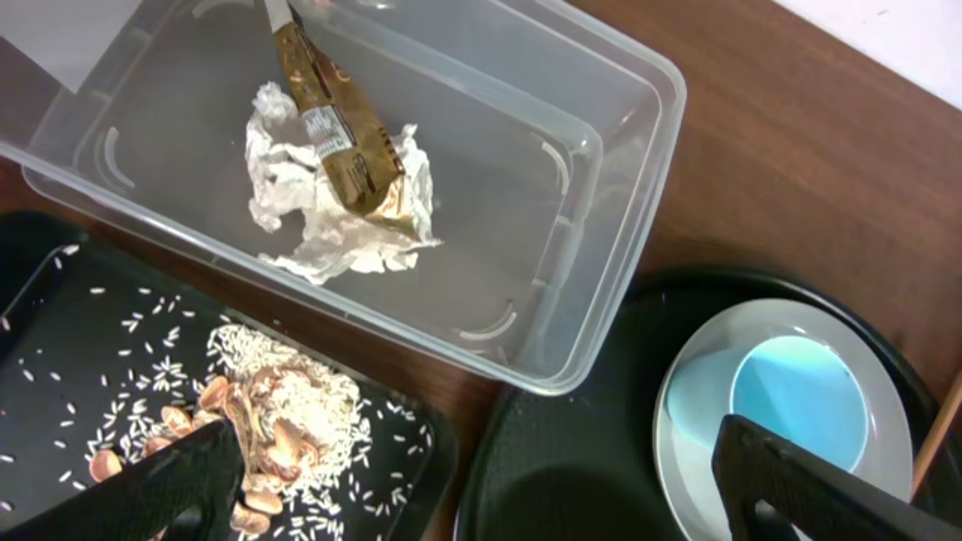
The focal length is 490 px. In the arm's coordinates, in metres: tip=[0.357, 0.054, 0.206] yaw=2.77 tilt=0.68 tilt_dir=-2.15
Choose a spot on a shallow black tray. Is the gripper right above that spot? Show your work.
Shallow black tray: pixel (562, 483)
Going straight down, the gripper lands at: (421, 396)
Error right in the picture ≈ 0.089 m
Error up in the picture ≈ -0.053 m
Picture right, in the arm's axes = (cos(yaw), sin(yaw)) = (cos(2.77), sin(2.77)) = (-0.932, 0.363)
Picture up, in the arm's axes = (-sin(yaw), cos(yaw)) = (-0.363, -0.932)
Move = error right × picture right + error up × picture up = 0.089 × (-0.932, 0.363) + (-0.053) × (-0.363, -0.932) = (-0.064, 0.082) m
Target = tip + move = (0.357, 0.054) + (-0.064, 0.082) = (0.293, 0.136) m
Distance to move = √((-0.064)² + 0.082²) = 0.104 m
Lined up (within 0.02 m)? 0.104 ≥ 0.02, so no
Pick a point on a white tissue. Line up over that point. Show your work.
White tissue: pixel (346, 242)
Going straight down, the gripper lands at: (421, 396)
Error right in the picture ≈ -0.046 m
Error up in the picture ≈ 0.083 m
Picture right, in the arm's axes = (cos(yaw), sin(yaw)) = (cos(2.77), sin(2.77)) = (-0.932, 0.363)
Picture up, in the arm's axes = (-sin(yaw), cos(yaw)) = (-0.363, -0.932)
Move = error right × picture right + error up × picture up = -0.046 × (-0.932, 0.363) + 0.083 × (-0.363, -0.932) = (0.013, -0.094) m
Target = tip + move = (0.357, 0.054) + (0.013, -0.094) = (0.370, -0.040) m
Distance to move = √(0.013² + (-0.094)²) = 0.095 m
Already lined up (within 0.02 m)? 0.095 ≥ 0.02, so no
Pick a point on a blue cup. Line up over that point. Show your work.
Blue cup: pixel (779, 382)
Going straight down, the gripper lands at: (421, 396)
Error right in the picture ≈ 0.205 m
Error up in the picture ≈ 0.010 m
Picture right, in the arm's axes = (cos(yaw), sin(yaw)) = (cos(2.77), sin(2.77)) = (-0.932, 0.363)
Picture up, in the arm's axes = (-sin(yaw), cos(yaw)) = (-0.363, -0.932)
Move = error right × picture right + error up × picture up = 0.205 × (-0.932, 0.363) + 0.010 × (-0.363, -0.932) = (-0.195, 0.065) m
Target = tip + move = (0.357, 0.054) + (-0.195, 0.065) = (0.162, 0.119) m
Distance to move = √((-0.195)² + 0.065²) = 0.206 m
Already lined up (within 0.02 m)? 0.206 ≥ 0.02, so no
